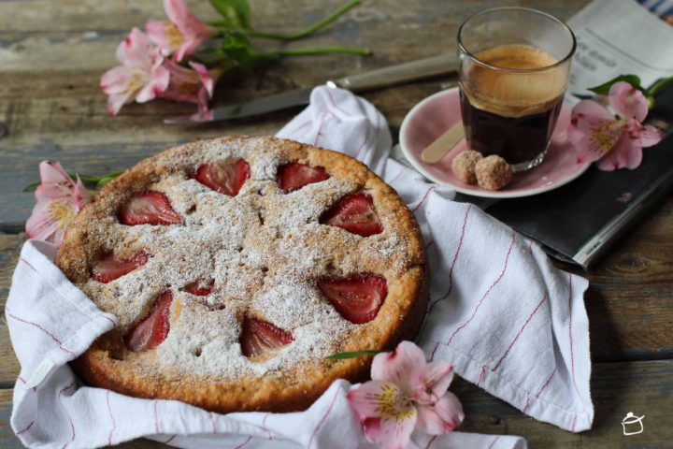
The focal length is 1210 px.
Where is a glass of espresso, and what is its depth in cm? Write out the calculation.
Location: (512, 82)
Endpoints: (512, 168), (516, 7)
Apparent size = √((516 - 512)² + (168 - 7)²) = 161 px
Real size ≈ 11.7 cm
Distance = focal length × real size / apparent size = 1210 × 11.7 / 161 = 87.9 cm
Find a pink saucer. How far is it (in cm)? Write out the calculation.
Location: (443, 173)
Endpoints: (400, 128), (581, 173)
Apparent size = √((581 - 400)² + (173 - 128)²) = 187 px
Real size ≈ 14.1 cm
Distance = focal length × real size / apparent size = 1210 × 14.1 / 187 = 91.2 cm
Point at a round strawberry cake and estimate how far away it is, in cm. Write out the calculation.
Location: (244, 274)
Endpoints: (81, 288), (423, 257)
Apparent size = √((423 - 81)² + (288 - 257)²) = 343 px
Real size ≈ 21.8 cm
Distance = focal length × real size / apparent size = 1210 × 21.8 / 343 = 76.9 cm
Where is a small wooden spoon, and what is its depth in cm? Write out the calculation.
Location: (443, 144)
Endpoints: (423, 161), (462, 127)
Apparent size = √((462 - 423)² + (161 - 127)²) = 52 px
Real size ≈ 3.9 cm
Distance = focal length × real size / apparent size = 1210 × 3.9 / 52 = 90.8 cm
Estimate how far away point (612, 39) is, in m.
1.016
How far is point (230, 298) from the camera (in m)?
0.749
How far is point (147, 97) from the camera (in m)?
0.962
